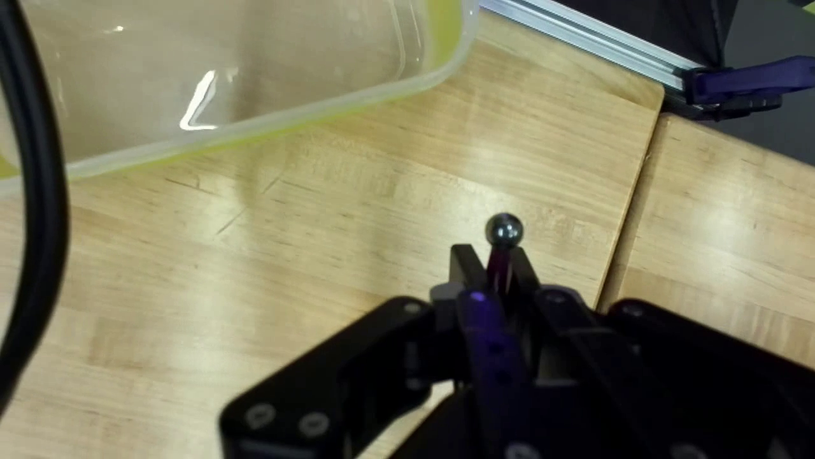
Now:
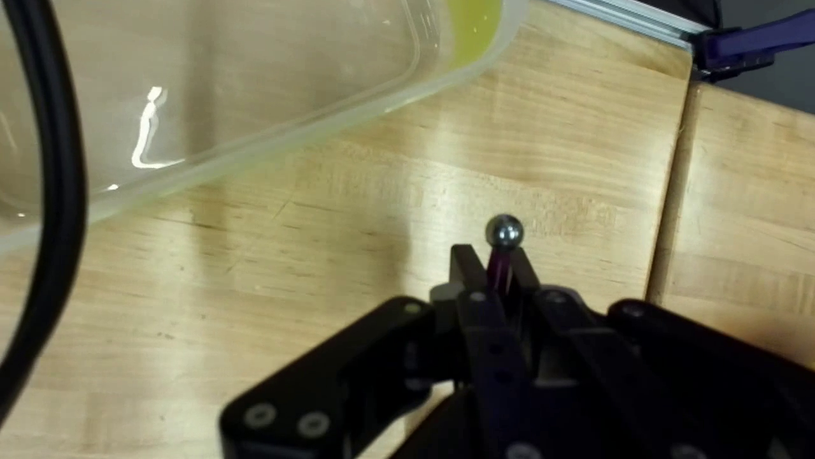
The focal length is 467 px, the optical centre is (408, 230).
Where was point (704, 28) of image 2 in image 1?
[696, 65]
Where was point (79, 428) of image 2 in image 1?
[87, 343]
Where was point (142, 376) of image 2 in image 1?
[141, 308]
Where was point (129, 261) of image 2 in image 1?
[142, 212]
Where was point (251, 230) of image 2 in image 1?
[243, 199]
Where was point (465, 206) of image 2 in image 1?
[432, 202]
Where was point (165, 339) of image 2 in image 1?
[162, 281]
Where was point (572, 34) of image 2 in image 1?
[548, 60]
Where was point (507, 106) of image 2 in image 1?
[480, 118]
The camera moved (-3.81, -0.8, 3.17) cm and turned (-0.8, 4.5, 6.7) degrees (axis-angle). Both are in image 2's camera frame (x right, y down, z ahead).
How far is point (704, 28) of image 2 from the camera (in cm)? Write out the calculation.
Match in image 1: (696, 65)
Lens distortion: small
Without the rotation = (696, 65) rotated by (0.8, -4.5, -6.7) degrees = (629, 35)
Disparity in x = 629 - 704 = -75 px
Pixels from centre = 629 - 408 = 221 px
Depth = (focal length × move right - pixels from centre × move ahead) / disparity = (467 × (-3.81) - 221 × 3.17) / (-75) = (-1779.27 - 700.57) / (-75) = -2479.84 / (-75) = 33.1 cm
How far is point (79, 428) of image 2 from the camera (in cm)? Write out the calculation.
Match in image 1: (87, 343)
Lens distortion: small
Without the rotation = (87, 343) rotated by (0.8, -4.5, -6.7) degrees = (48, 383)
Disparity in y = 383 - 428 = -45 px
Pixels from centre = 383 - 230 = 153 px
Depth = (focal length × move down - pixels from centre × move ahead) / disparity = (467 × (-0.8) - 153 × 3.17) / (-45) = (-373.6 - 485.01) / (-45) = -858.61 / (-45) = 19.1 cm
